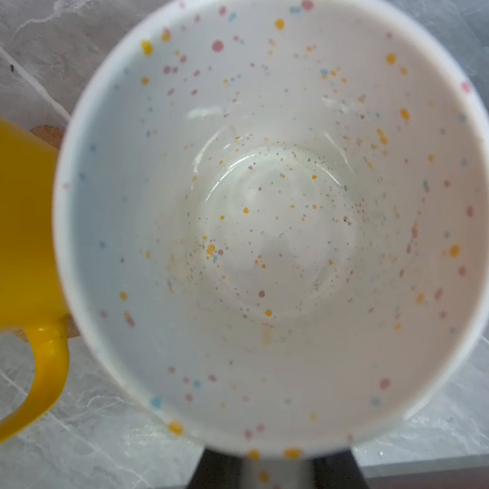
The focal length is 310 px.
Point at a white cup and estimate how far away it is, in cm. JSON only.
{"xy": [283, 212], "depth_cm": 13.7}
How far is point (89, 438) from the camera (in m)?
0.168
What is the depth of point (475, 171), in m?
0.065
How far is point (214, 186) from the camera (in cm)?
13.3
